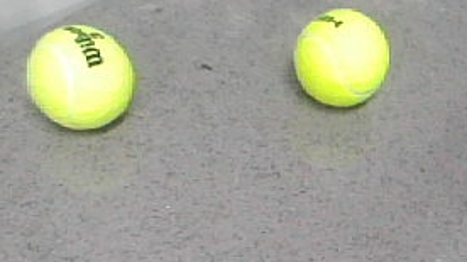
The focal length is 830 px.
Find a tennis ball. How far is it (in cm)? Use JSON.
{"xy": [78, 73], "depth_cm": 51.9}
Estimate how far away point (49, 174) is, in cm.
54.2
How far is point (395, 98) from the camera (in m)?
0.622
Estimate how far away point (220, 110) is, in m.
0.595
